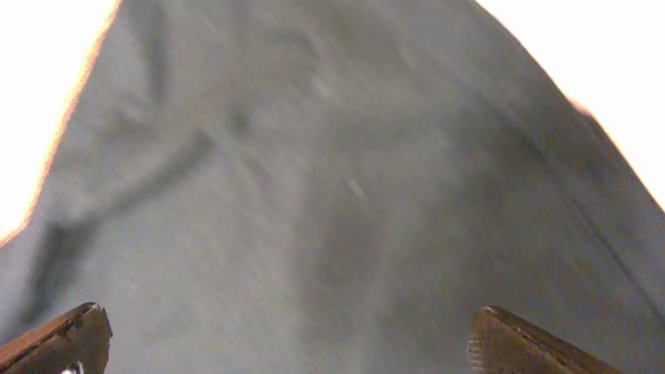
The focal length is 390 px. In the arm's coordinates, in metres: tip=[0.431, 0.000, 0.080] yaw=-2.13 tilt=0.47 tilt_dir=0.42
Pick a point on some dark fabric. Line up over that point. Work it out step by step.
Dark fabric: at (336, 178)
Going straight down, the gripper lands at: (366, 230)
Gap right in the picture ≈ -0.015 m
Gap up in the picture ≈ 0.022 m
Picture right, in the arm's axes = (cos(yaw), sin(yaw)) = (cos(-2.13), sin(-2.13)) = (-0.531, -0.848)
Picture up, in the arm's axes = (-sin(yaw), cos(yaw)) = (0.848, -0.531)
Move = gap right · picture right + gap up · picture up = -0.015 · (-0.531, -0.848) + 0.022 · (0.848, -0.531) = (0.027, 0.001) m
Target = tip + move = (0.431, 0.000) + (0.027, 0.001) = (0.458, 0.001) m
Length of the move = √(0.027² + 0.001²) = 0.027 m
Lined up already (within 0.02 m)? 0.027 ≥ 0.02, so no
